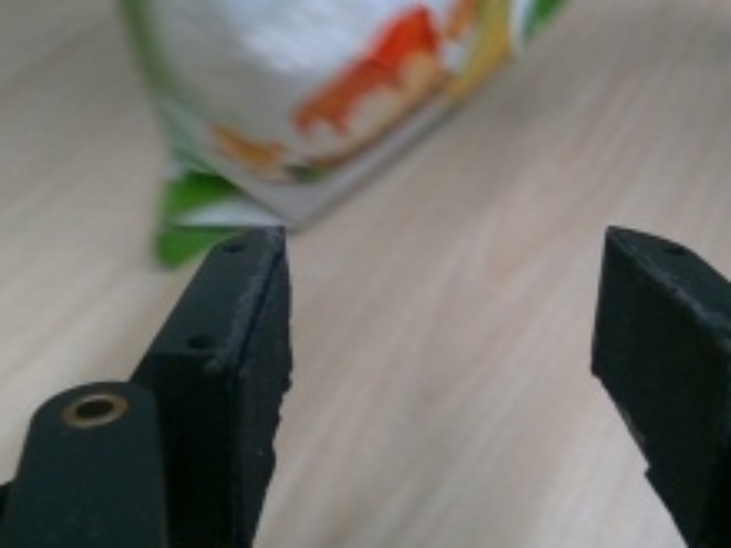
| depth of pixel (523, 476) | 0.17m. |
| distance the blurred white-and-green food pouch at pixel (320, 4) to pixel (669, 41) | 0.18m. |
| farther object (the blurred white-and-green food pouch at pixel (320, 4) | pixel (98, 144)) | Pixel (98, 144). |
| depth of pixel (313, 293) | 0.19m. |
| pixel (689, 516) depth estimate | 0.08m. |
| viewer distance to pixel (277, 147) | 0.17m. |
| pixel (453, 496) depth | 0.16m. |
